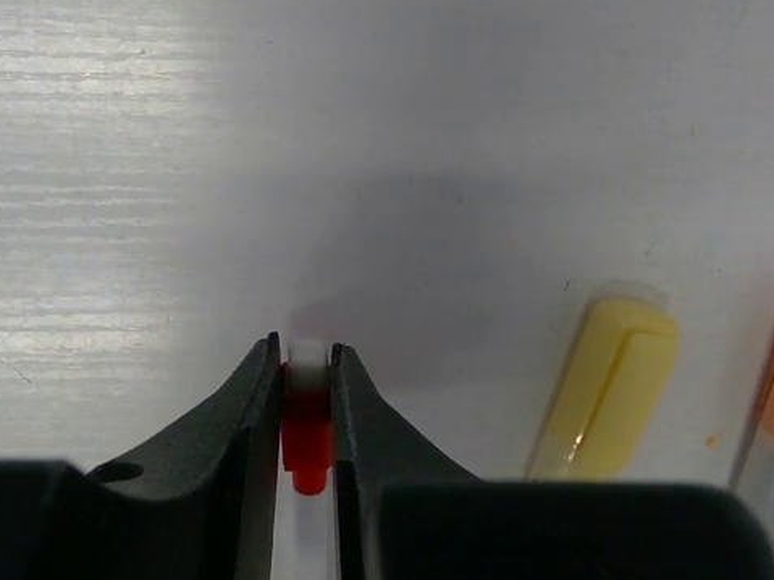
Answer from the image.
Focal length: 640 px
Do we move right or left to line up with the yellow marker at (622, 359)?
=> right
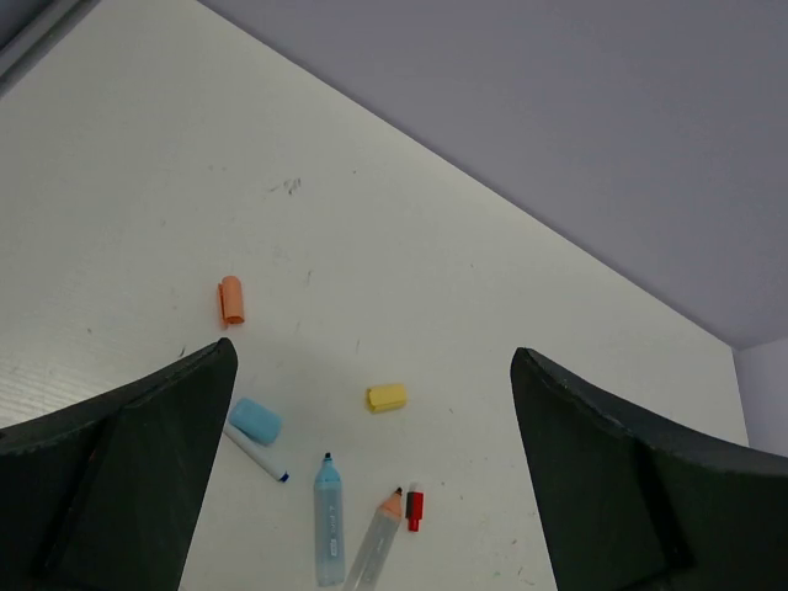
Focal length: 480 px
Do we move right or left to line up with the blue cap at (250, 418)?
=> left
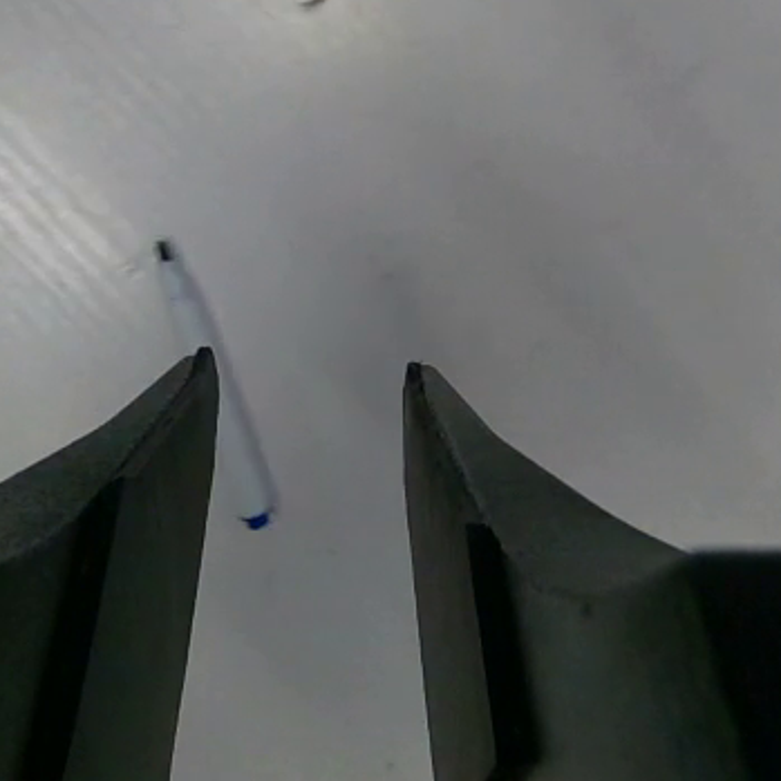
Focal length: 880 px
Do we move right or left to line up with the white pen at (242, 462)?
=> left
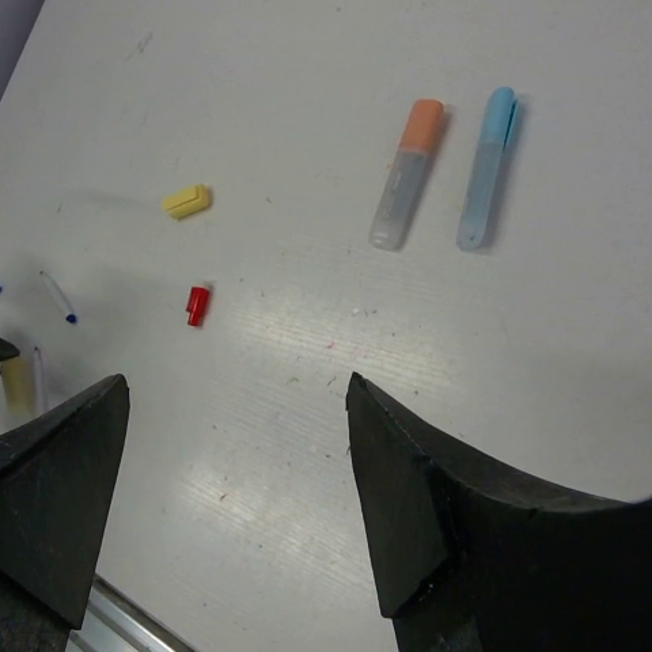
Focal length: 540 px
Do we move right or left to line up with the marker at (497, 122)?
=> right
